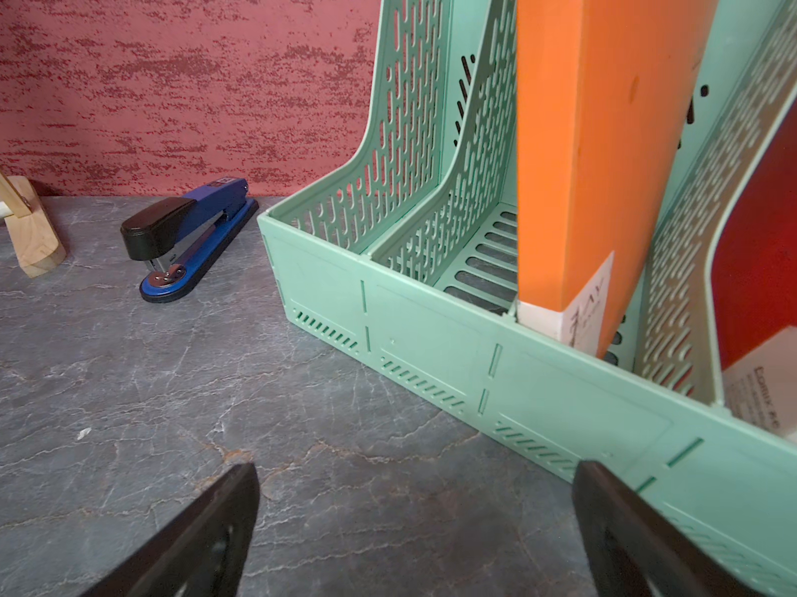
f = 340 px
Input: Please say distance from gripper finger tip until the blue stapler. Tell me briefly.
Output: From the fingertips, the distance to the blue stapler comes to 11.3 inches.
